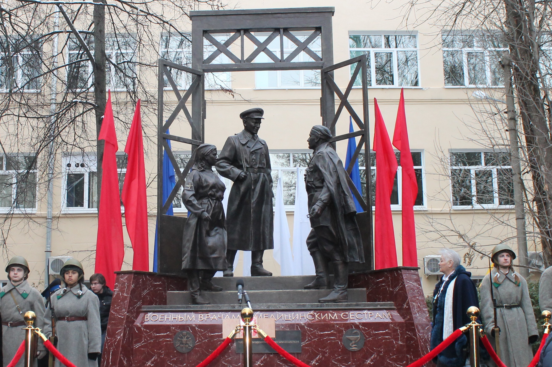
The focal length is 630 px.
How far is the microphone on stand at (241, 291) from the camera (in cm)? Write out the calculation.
Edge pixels: (239, 279), (242, 303)
True size: about 25.8 cm
Size in pixels = sqrt((242 - 239)^2 + (303 - 279)^2) = 24 px
Depth = focal length * true size / size in pixels = 630 * 25.8 / 24 = 677.2 cm
